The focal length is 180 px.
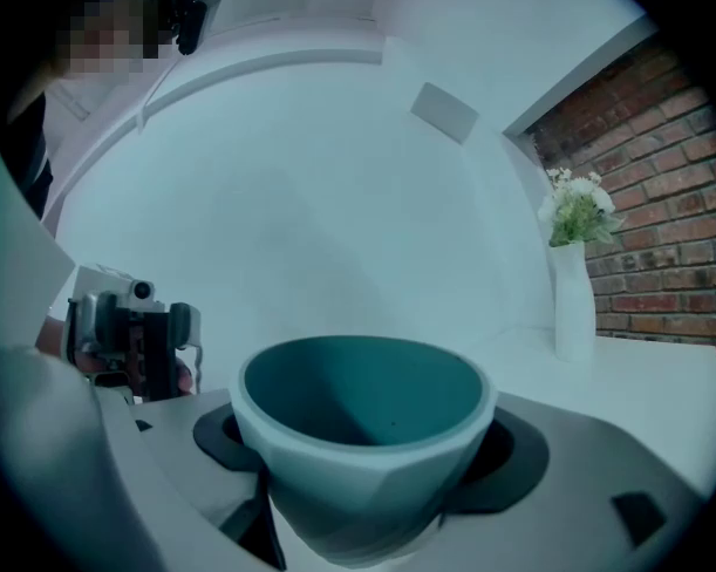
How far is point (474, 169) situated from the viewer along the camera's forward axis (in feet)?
1.623

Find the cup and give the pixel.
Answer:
(363, 434)

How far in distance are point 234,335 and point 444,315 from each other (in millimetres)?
525

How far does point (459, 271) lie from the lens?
45.6 centimetres

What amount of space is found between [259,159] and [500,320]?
2.854ft

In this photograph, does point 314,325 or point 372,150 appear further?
point 372,150

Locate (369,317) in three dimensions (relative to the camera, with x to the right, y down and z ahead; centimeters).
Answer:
(2.7, 7.3, 40.8)

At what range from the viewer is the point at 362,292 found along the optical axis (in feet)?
1.346

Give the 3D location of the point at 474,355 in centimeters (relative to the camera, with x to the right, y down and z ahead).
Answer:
(31.0, 18.7, 40.2)

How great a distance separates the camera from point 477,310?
456mm

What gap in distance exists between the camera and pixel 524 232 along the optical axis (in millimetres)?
389

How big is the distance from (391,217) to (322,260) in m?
0.210

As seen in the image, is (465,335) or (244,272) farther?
(465,335)

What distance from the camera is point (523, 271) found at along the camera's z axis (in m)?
0.418

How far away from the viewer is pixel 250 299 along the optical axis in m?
0.371

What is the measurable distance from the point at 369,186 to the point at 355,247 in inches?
7.01

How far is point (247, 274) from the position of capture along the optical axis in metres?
0.374

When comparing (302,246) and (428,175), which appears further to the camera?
(428,175)
